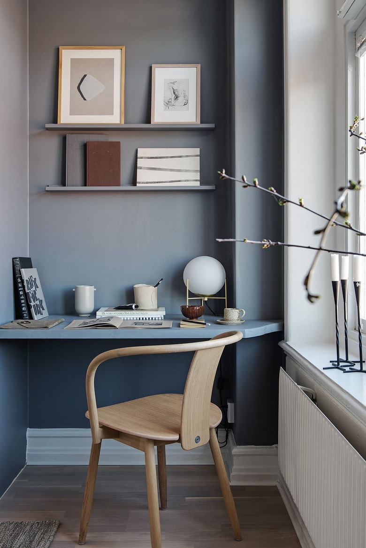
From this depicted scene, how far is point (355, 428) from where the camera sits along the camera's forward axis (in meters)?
1.24

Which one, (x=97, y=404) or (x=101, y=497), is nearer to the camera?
(x=101, y=497)

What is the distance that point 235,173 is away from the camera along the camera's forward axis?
2.13 m

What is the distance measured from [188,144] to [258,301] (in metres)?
0.97

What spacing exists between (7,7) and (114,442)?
229 centimetres

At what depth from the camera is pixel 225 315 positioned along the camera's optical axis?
2039mm

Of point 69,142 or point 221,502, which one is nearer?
point 221,502

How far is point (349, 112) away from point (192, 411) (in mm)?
1394

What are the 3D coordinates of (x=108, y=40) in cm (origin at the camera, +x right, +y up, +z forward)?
(-41, 130, 238)

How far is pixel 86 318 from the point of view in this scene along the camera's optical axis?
220 cm

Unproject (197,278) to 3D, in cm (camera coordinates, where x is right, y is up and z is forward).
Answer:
(7, -3, 217)

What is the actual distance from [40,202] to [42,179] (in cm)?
13

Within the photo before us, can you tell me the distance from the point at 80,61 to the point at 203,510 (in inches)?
93.2

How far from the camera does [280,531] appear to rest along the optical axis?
1734 mm

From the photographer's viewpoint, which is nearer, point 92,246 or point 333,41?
point 333,41

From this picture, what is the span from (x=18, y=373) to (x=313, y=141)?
1862 mm

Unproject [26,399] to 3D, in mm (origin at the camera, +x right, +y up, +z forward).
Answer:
(-865, -694, 2357)

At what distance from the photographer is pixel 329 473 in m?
1.21

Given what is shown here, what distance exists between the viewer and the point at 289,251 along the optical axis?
197 centimetres

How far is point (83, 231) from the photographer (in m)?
2.39

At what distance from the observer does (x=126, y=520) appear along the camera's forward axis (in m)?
1.81
